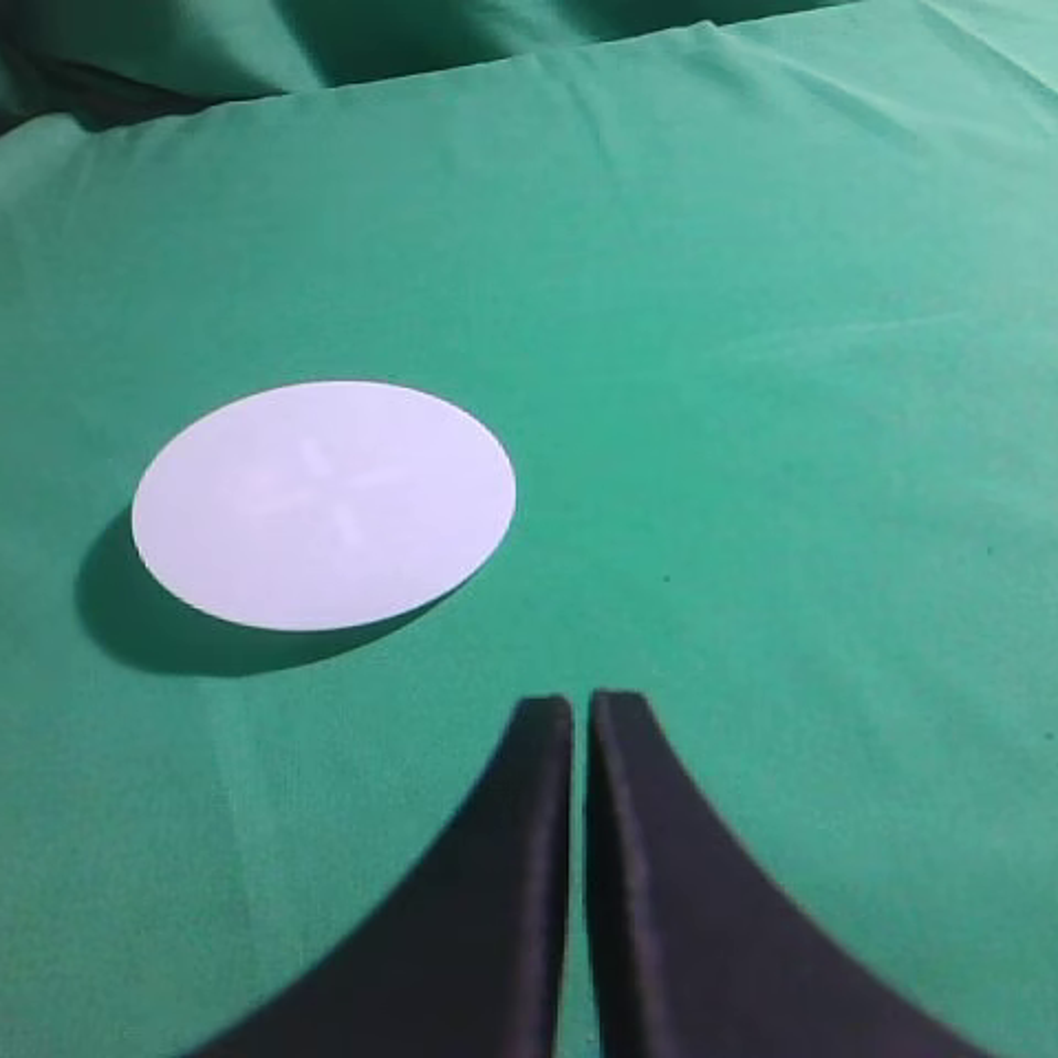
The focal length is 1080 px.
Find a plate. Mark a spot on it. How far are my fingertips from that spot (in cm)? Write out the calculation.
Where the fingertips would meet: at (585, 778), depth ≈ 12.0 cm
Plate: at (325, 503), depth ≈ 34.1 cm
Ahead = object depth − fingertip depth = 34.1 − 12.0 = 22.1 cm
Right of the fingertips ≈ -7.8 cm
Down from the fingertips ≈ -2.8 cm
Total distance = √(ahead² + right² + down²) = √(22.1² + (-7.8)² + (-2.8)²) = 23.6 cm
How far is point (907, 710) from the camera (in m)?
0.27
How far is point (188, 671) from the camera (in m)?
0.30
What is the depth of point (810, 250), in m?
0.44
